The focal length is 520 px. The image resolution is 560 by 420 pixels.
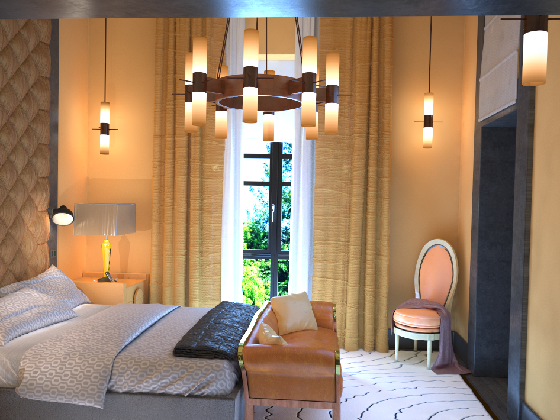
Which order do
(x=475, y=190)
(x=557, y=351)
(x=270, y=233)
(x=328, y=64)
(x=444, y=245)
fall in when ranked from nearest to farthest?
1. (x=557, y=351)
2. (x=328, y=64)
3. (x=475, y=190)
4. (x=444, y=245)
5. (x=270, y=233)

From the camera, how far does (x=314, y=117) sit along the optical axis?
10.4 feet

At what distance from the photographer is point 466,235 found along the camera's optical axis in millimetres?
5021

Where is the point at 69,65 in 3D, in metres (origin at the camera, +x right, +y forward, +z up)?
(-2.08, 5.23, 1.42)

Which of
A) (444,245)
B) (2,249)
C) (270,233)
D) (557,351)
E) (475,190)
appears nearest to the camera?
(557,351)

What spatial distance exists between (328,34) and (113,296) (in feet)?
10.8

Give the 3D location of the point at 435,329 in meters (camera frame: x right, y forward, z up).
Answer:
(1.40, 4.67, -1.07)

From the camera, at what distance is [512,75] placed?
3.70m

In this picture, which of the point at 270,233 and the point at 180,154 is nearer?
the point at 180,154

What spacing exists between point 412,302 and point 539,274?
182 cm

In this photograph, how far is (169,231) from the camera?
17.6 ft

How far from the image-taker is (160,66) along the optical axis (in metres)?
5.36

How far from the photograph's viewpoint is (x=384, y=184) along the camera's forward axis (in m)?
5.17

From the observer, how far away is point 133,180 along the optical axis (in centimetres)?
560

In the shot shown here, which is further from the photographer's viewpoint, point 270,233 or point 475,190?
point 270,233

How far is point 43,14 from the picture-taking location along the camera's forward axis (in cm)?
180

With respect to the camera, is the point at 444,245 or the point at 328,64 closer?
the point at 328,64

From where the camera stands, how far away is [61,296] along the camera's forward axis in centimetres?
434

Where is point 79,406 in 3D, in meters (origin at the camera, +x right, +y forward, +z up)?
(-1.19, 3.11, -1.16)

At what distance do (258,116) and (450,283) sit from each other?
8.61ft

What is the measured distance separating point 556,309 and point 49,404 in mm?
3025

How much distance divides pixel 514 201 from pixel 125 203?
383 centimetres

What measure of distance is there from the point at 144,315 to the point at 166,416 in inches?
41.9
